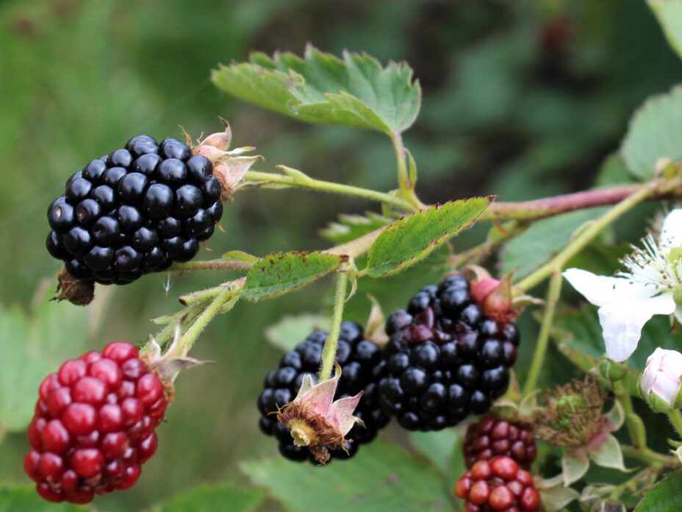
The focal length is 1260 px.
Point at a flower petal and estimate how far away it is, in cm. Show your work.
Pixel: (630, 323)
Opposite edges: (605, 343), (668, 292)
Span in the image = sqrt((668 - 605)^2 + (343 - 292)^2) = 81 px
True span ≈ 1.1 cm
Depth = focal length * true span / span in the image = 1260 * 1.1 / 81 = 17.1 cm
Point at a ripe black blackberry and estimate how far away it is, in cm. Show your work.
Pixel: (134, 212)
Opposite edges: (50, 252), (212, 173)
Span in the image = sqrt((212 - 50)^2 + (252 - 173)^2) = 180 px
True span ≈ 2.4 cm
Depth = focal length * true span / span in the image = 1260 * 2.4 / 180 = 16.8 cm
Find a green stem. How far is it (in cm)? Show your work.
Pixel: (327, 187)
Opposite edges: (246, 173), (414, 204)
Span in the image = sqrt((414 - 246)^2 + (204 - 173)^2) = 171 px
True span ≈ 2.5 cm
Depth = focal length * true span / span in the image = 1260 * 2.5 / 171 = 18.4 cm
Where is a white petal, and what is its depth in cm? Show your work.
Pixel: (606, 288)
Opposite edges: (562, 275), (652, 296)
Span in the image = sqrt((652 - 562)^2 + (296 - 275)^2) = 92 px
True span ≈ 1.4 cm
Depth = focal length * true span / span in the image = 1260 * 1.4 / 92 = 19.2 cm
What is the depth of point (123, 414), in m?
0.16
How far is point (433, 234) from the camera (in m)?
0.17
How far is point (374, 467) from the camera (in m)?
0.24
